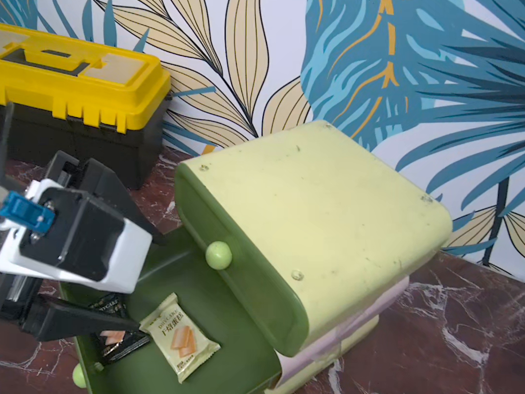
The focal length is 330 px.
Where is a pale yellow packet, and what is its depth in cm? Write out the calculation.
Position in the image: (188, 348)
Endpoints: (154, 311), (199, 364)
Apparent size = √((199 - 154)² + (364 - 311)²) = 70 px
Physical size ≈ 7.8 cm
Distance from the camera = focal length · physical size / apparent size = 330 · 7.8 / 70 = 36.8 cm
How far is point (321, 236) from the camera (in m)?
0.272
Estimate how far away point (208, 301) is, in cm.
39.7
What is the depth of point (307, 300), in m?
0.234
